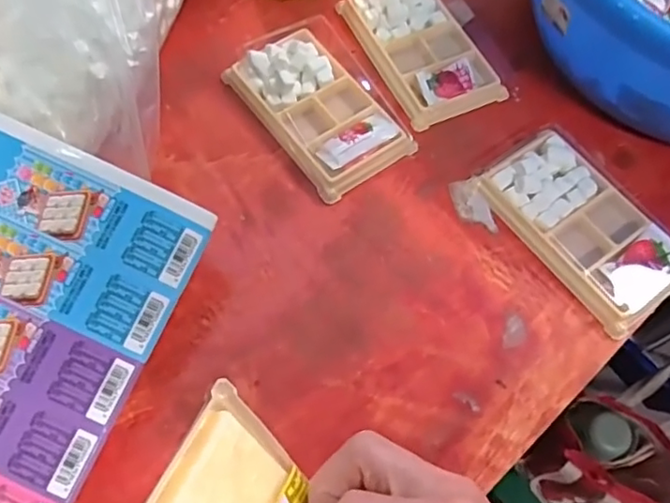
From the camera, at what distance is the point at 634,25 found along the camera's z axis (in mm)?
333

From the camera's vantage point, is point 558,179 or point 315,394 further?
point 558,179

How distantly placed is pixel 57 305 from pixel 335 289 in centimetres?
16.3

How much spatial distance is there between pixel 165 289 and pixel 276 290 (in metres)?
0.076

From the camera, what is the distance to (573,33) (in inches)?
15.75

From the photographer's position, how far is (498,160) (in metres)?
0.416

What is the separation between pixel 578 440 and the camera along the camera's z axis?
2.505 ft

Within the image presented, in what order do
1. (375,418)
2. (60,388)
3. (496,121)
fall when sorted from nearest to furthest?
(60,388)
(375,418)
(496,121)

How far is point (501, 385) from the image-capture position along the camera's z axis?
1.171 feet

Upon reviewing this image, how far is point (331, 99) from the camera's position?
0.444m

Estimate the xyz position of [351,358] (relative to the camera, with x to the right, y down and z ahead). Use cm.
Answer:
(1.0, 6.6, 36.1)

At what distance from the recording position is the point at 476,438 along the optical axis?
0.343 m

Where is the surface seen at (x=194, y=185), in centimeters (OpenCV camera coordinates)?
(-9.8, -4.6, 41.0)

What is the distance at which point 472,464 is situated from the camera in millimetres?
337

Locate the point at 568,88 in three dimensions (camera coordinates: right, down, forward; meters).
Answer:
(0.177, -0.123, 0.450)

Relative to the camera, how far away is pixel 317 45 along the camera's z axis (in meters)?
0.454

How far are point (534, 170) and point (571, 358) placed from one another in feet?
0.419

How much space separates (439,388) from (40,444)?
221mm

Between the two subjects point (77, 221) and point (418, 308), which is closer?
point (77, 221)

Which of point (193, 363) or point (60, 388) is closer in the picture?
point (60, 388)

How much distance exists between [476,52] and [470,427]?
280 millimetres

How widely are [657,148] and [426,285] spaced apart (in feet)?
0.669

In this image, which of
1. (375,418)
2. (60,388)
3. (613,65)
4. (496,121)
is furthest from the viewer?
(496,121)
